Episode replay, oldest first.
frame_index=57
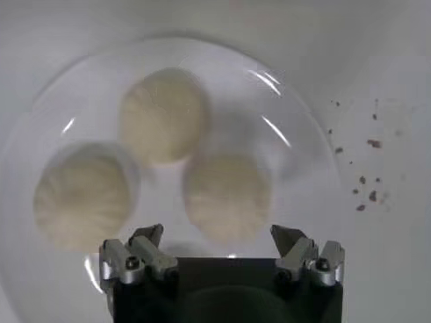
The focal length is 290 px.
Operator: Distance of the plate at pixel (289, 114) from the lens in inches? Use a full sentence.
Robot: The depth at the plate at pixel (289, 114) is 11.1 in.
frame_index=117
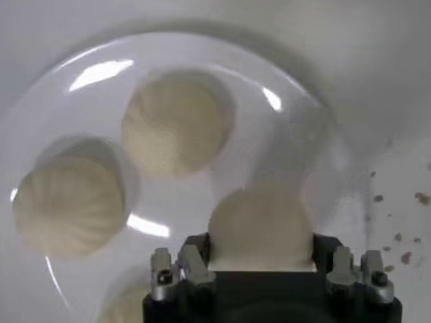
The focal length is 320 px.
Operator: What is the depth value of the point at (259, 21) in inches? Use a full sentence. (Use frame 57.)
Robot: By my estimate, the point at (259, 21) is 11.8 in from the camera.
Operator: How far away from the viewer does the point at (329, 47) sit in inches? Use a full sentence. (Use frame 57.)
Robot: From where the picture was taken, the point at (329, 47) is about 12.1 in away.
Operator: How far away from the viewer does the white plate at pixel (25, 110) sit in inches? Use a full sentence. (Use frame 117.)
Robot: The distance between the lens and the white plate at pixel (25, 110) is 11.4 in.
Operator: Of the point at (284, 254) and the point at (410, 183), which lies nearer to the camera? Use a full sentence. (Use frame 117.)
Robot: Of the point at (284, 254) and the point at (410, 183), the camera is closer to the point at (284, 254).
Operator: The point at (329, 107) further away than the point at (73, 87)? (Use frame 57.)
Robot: Yes.
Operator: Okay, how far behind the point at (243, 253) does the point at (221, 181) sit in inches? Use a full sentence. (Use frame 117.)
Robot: The point at (221, 181) is farther from the camera than the point at (243, 253) by 3.8 in.
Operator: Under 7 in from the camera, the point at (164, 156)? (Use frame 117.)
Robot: No.
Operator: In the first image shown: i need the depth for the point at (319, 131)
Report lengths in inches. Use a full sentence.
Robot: Along the camera's viewing axis, the point at (319, 131) is 11.2 in out.
